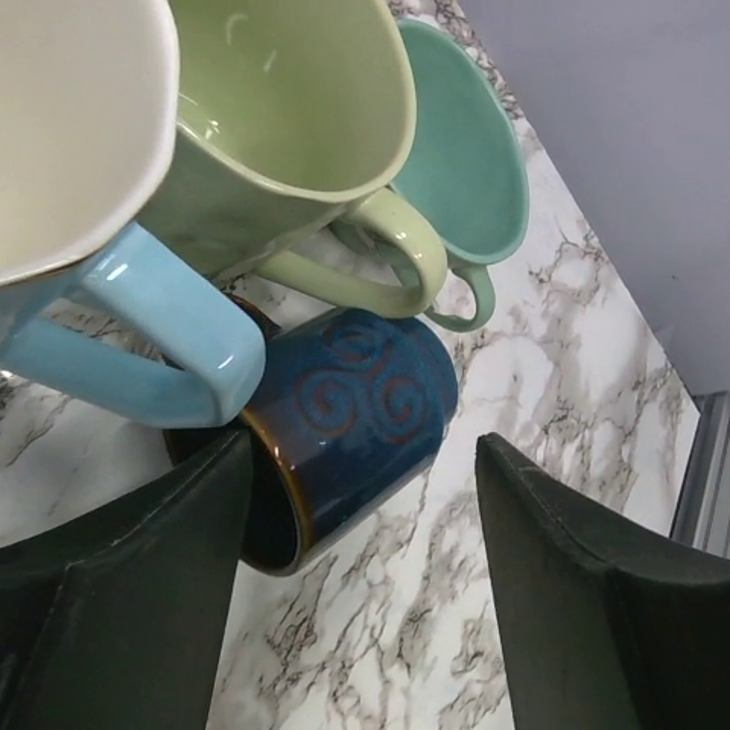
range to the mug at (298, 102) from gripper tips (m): 0.110
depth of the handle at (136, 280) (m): 0.093
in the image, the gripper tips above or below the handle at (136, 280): below
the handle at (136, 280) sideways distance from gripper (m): 0.033 left
